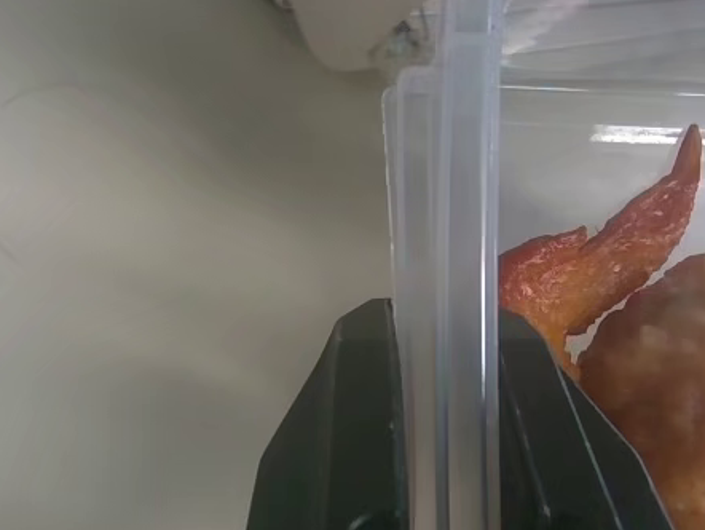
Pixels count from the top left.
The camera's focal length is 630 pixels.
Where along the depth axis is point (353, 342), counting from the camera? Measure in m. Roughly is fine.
0.08
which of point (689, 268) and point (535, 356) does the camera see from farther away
point (689, 268)
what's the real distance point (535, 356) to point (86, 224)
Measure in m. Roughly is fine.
0.10
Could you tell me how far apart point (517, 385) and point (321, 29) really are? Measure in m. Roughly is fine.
0.12
